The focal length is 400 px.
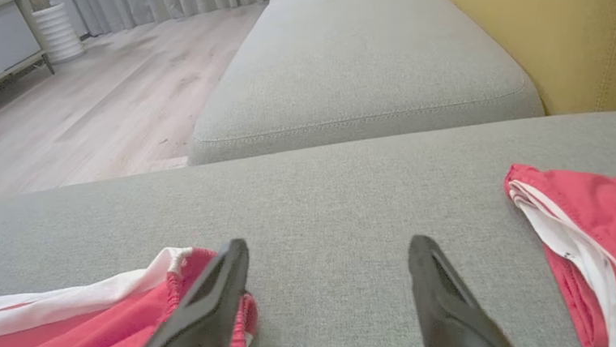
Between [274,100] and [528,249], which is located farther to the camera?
[274,100]

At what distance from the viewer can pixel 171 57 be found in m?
2.549

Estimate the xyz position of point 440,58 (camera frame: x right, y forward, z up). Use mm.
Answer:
(210, 645, 180)

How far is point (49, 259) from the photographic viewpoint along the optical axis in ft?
1.158

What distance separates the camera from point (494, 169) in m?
0.343

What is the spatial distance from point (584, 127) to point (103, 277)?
0.465 metres

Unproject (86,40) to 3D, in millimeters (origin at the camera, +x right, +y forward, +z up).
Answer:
(-1957, 3705, 1163)

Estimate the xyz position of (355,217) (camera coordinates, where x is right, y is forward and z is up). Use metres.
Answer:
(0.038, 0.317, -0.036)

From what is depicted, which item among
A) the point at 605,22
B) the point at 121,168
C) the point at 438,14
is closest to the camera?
the point at 605,22

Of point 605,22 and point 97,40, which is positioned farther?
point 97,40

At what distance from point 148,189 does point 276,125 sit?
227mm

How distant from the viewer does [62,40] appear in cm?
307.5

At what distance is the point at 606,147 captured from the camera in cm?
35.3

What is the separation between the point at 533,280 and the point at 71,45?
362.8 centimetres

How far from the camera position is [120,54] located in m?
2.962

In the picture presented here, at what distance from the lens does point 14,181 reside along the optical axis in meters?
1.503

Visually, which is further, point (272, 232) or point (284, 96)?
point (284, 96)

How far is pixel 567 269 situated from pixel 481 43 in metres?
0.555

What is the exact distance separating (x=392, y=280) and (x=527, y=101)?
0.442m

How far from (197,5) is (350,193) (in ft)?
12.365

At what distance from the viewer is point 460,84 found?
22.93 inches

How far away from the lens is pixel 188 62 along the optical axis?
237.1 centimetres

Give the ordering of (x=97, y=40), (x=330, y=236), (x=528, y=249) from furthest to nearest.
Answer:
(x=97, y=40) > (x=330, y=236) > (x=528, y=249)
